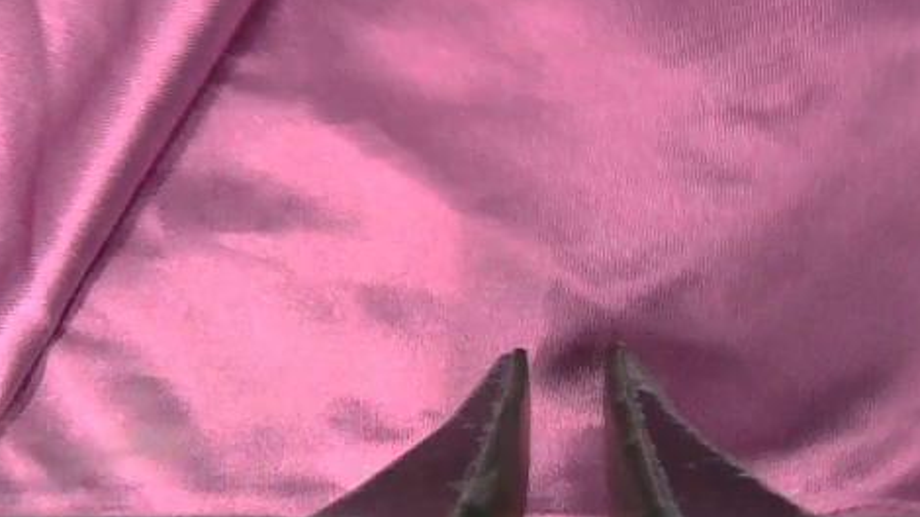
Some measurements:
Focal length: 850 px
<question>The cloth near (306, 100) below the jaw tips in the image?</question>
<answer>no</answer>
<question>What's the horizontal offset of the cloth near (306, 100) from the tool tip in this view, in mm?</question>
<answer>left: 50 mm</answer>
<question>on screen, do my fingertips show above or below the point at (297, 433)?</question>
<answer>above</answer>
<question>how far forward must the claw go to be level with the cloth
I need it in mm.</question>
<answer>48 mm</answer>
